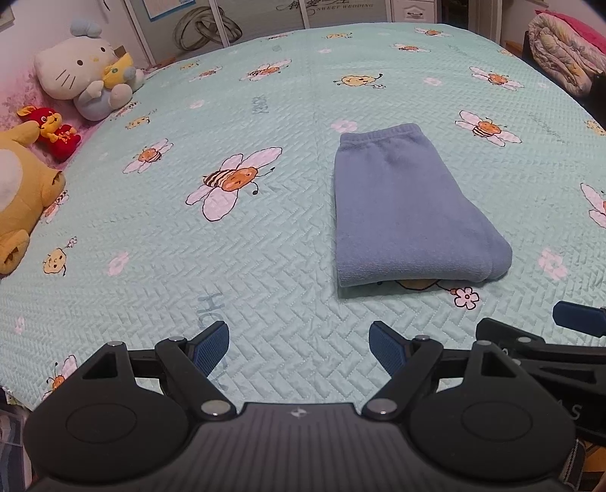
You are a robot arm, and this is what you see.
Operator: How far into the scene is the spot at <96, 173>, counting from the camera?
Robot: The spot at <96, 173> sits about 66.0 centimeters away.
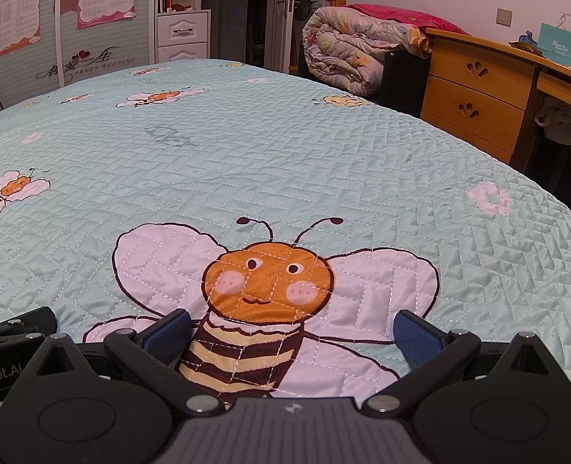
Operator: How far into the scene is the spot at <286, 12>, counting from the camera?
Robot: The spot at <286, 12> sits about 194.3 centimeters away.
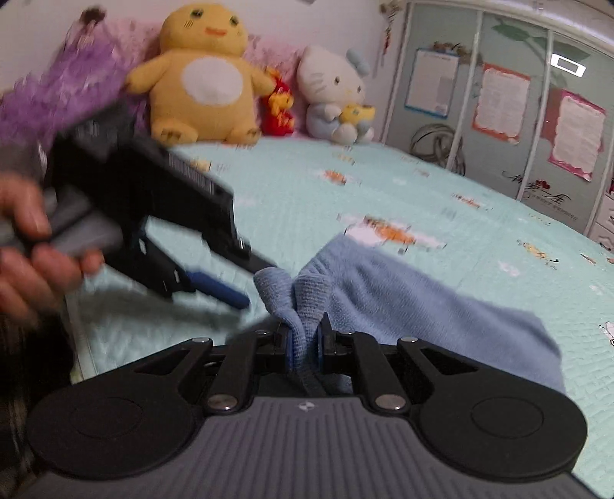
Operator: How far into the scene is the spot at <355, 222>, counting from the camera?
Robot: The spot at <355, 222> sits about 56.3 centimeters away.
